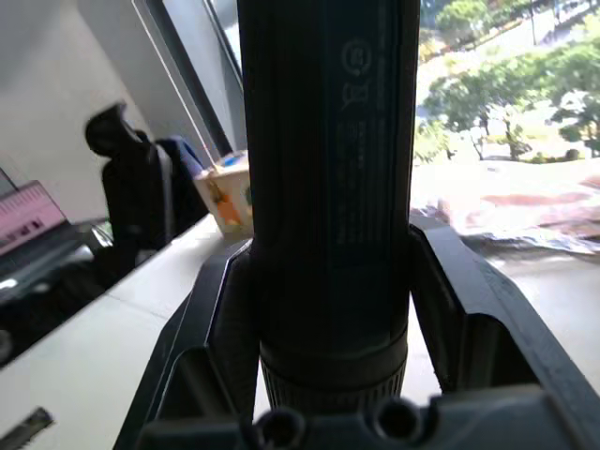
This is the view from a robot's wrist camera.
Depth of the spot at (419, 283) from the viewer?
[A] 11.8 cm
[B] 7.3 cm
B
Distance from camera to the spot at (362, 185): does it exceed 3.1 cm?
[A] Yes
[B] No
A
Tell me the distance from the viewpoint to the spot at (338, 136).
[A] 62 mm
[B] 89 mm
A
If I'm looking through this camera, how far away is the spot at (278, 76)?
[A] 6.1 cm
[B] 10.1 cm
A
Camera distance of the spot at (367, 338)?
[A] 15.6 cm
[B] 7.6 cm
B
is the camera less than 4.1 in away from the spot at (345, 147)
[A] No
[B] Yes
B
